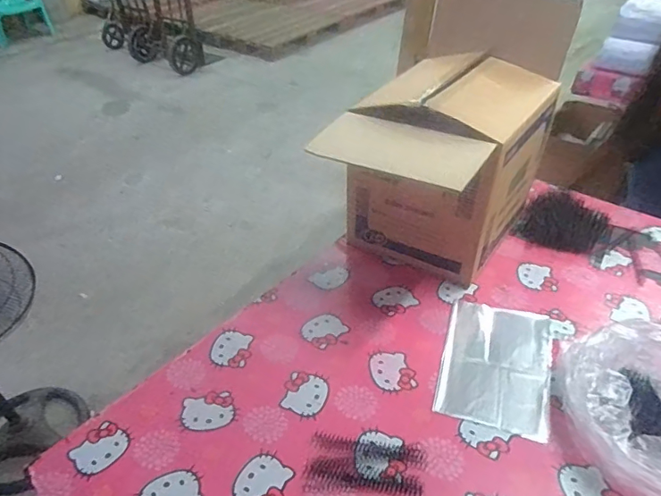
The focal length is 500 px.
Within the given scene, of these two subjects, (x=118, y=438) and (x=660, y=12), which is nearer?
(x=118, y=438)

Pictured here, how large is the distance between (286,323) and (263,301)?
0.075 meters

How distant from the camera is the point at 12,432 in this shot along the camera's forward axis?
5.803 ft

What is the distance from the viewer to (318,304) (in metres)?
0.973

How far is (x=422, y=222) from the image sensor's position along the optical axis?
98.9 centimetres

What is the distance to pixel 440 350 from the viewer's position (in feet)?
2.843

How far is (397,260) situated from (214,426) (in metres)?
0.507

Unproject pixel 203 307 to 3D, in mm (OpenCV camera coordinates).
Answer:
(-623, 297, 2391)

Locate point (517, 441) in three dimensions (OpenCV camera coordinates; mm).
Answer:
(275, 286, 726)

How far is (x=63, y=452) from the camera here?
71.0 centimetres

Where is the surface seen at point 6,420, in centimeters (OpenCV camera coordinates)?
(-124.7, 66.4, 181.0)

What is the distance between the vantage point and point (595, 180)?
2382 mm

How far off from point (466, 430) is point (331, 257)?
1.571ft

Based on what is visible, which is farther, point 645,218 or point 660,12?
point 660,12

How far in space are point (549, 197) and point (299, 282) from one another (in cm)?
62.4

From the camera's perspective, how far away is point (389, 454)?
2.318 ft

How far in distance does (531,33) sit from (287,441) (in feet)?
3.943

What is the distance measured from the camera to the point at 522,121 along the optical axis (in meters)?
0.872

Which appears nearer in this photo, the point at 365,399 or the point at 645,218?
the point at 365,399

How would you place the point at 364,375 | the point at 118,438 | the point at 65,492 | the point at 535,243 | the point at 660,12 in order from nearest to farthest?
the point at 65,492 < the point at 118,438 < the point at 364,375 < the point at 535,243 < the point at 660,12

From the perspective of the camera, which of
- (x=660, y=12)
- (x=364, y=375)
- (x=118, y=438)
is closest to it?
(x=118, y=438)

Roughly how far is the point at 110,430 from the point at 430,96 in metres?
0.758

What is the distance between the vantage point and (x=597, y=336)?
76.0cm
